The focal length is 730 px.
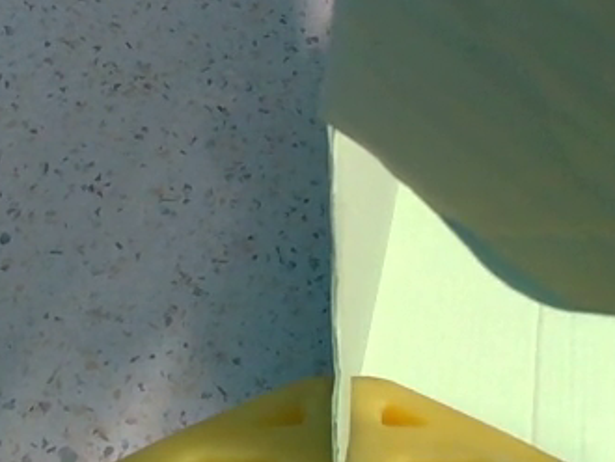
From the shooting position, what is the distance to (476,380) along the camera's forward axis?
21.5 centimetres

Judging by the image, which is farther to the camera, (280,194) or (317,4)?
(317,4)

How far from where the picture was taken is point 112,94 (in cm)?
23.3

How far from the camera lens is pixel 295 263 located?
22.5 cm

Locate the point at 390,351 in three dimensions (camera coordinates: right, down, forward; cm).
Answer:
(2.4, 3.4, 21.1)

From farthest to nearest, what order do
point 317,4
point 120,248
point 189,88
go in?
point 317,4 > point 189,88 > point 120,248

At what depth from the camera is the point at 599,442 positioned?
219mm

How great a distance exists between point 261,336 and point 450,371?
0.056 m

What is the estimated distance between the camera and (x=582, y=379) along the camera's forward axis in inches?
8.87

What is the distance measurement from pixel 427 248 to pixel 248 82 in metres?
0.082

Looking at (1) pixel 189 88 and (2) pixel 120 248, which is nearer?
(2) pixel 120 248

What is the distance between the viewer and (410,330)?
216 mm

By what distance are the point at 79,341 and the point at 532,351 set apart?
0.133 metres

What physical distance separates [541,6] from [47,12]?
217 mm

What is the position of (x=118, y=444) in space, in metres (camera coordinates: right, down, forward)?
(-0.049, 0.055, 0.197)

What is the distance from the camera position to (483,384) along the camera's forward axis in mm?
215

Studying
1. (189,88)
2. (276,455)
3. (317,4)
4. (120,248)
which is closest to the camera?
(276,455)

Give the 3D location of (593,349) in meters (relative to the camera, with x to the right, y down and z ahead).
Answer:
(0.090, 0.037, 0.229)

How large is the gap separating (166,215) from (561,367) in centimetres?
12.9

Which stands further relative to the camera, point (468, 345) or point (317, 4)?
point (317, 4)

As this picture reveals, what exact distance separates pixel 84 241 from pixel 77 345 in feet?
0.099

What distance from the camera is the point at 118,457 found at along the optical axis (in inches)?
7.72

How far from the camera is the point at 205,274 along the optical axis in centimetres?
21.8
